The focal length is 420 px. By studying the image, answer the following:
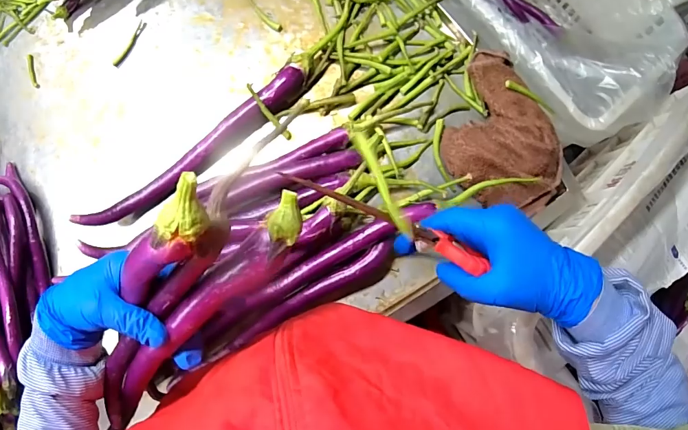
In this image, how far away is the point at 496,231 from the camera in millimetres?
286

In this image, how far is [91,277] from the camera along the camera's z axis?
27.0cm

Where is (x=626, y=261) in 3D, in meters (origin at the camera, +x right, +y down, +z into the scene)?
(0.376, 0.037, 0.462)

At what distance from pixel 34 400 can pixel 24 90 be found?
1.605 feet

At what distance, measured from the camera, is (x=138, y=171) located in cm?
49.0

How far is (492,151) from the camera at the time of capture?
0.45 metres

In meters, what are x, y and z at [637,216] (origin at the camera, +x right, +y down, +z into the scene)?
(0.411, -0.021, 0.480)

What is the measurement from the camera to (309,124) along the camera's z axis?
493mm

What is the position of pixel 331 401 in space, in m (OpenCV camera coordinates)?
(-0.004, 0.105, 0.224)

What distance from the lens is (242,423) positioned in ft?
0.72

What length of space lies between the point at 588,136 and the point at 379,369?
0.50 metres

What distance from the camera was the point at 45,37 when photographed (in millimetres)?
503

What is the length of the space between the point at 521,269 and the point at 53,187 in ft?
1.86

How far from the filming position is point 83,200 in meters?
0.49

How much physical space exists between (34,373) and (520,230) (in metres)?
0.39

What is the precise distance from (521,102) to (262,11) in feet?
1.11

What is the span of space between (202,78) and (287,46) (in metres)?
0.12

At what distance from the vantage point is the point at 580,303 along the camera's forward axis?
26.9cm
